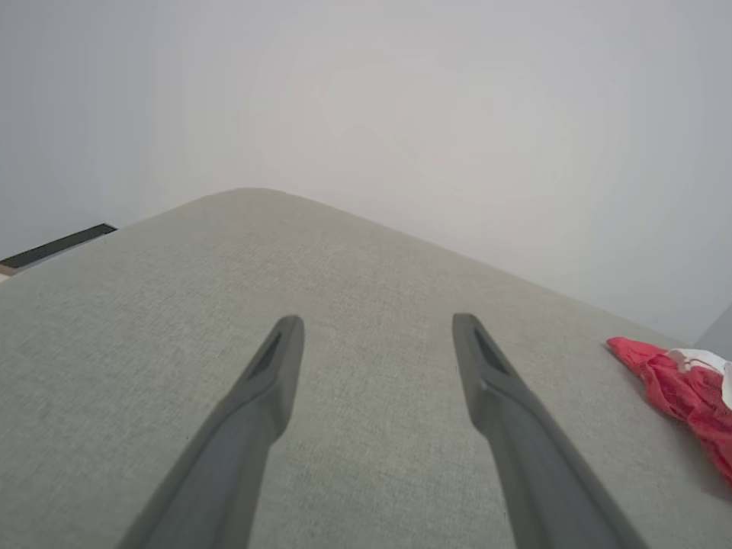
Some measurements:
lens-to-spot at pixel 618,491 distance: 24.6 cm
closer to viewer the spot at pixel 436,386 vs the spot at pixel 322,68: The spot at pixel 436,386
distance between the spot at pixel 127,42 and the spot at pixel 436,386: 87.0 cm
range the spot at pixel 322,68 to the spot at pixel 252,280: 49.4 cm
nearer to lens (the spot at pixel 252,280 / the spot at pixel 554,223): The spot at pixel 252,280
